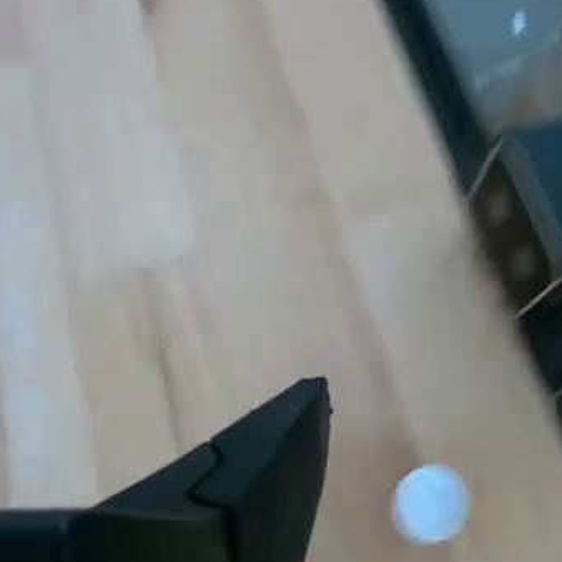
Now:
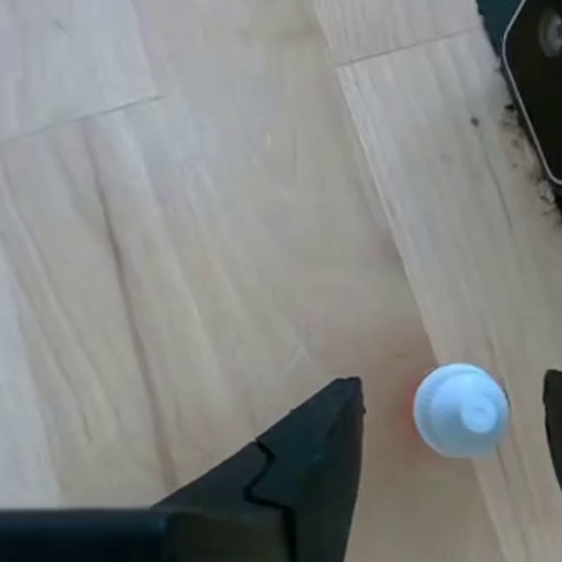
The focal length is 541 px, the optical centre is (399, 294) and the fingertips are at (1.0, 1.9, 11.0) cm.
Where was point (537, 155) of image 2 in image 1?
[503, 288]
